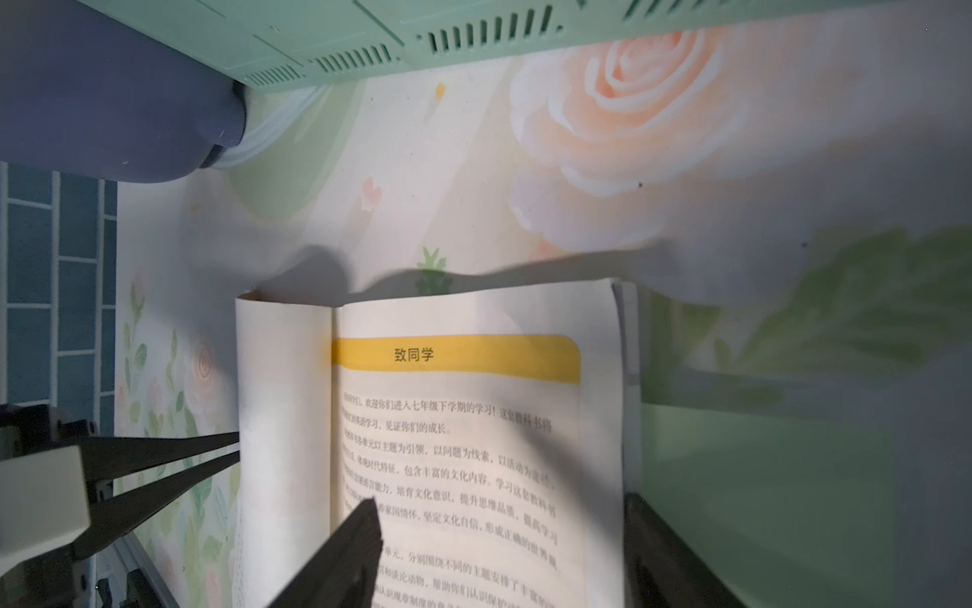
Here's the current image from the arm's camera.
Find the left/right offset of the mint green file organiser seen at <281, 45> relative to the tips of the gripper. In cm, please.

left: 10

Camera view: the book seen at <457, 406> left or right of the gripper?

left

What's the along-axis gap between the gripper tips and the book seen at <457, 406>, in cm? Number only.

5

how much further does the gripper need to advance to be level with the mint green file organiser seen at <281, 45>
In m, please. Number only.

0.14

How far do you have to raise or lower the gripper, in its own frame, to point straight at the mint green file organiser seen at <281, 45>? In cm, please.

up: 12

